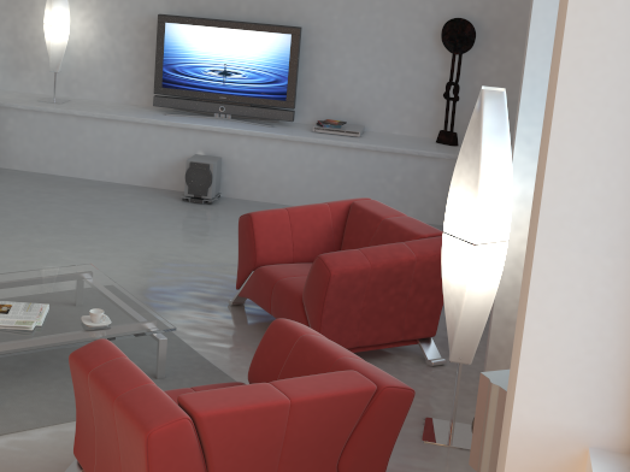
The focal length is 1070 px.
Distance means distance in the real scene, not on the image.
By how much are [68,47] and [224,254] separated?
3.41 m

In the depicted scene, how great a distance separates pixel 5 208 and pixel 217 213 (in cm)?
179

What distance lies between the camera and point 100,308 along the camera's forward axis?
5.97 meters

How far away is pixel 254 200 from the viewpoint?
9.70 metres

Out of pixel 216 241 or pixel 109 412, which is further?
pixel 216 241

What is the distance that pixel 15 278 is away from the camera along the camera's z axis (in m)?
6.30

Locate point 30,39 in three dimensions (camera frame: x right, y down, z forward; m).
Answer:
(-2.81, -1.94, 10.29)

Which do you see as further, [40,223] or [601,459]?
[40,223]

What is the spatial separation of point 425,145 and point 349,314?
3725 mm

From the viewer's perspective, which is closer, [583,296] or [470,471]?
[583,296]

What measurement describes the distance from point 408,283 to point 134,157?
4.30m

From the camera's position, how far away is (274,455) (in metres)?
4.14

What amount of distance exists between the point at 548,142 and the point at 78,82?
826cm

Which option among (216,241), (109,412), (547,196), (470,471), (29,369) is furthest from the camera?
(216,241)

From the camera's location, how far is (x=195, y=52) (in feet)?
32.1

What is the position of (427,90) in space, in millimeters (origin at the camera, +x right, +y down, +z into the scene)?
(1019, -1327, 9772)

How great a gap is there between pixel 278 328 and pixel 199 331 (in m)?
1.72

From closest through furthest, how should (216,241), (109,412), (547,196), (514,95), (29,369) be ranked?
(547,196), (109,412), (29,369), (216,241), (514,95)

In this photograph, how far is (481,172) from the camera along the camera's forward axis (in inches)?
199

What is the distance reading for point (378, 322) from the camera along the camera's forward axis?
6236 mm

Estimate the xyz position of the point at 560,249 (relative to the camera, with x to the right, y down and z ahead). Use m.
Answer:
(0.61, 0.03, 2.74)

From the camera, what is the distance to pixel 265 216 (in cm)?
674

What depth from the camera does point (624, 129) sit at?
104 inches
